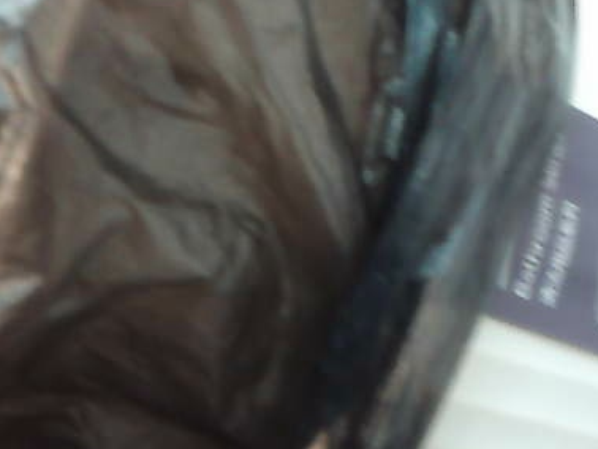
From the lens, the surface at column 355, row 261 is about 10.1 cm away.
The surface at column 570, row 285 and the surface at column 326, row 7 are 6.5 cm apart.
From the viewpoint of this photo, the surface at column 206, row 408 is 9.6 cm away.
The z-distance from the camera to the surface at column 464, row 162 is 10.6 cm.
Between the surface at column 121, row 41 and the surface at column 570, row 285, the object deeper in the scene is the surface at column 570, row 285.
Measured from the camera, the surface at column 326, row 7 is 10.1 cm away.
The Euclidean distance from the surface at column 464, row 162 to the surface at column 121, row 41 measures 5.1 cm.
